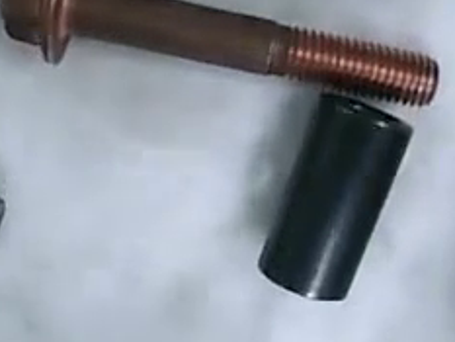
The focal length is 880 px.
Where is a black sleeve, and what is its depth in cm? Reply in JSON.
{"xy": [336, 196], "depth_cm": 15.2}
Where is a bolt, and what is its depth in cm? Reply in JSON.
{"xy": [206, 26], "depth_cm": 15.0}
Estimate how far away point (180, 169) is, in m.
0.17
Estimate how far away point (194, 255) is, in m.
0.17
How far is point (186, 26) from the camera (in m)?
0.15
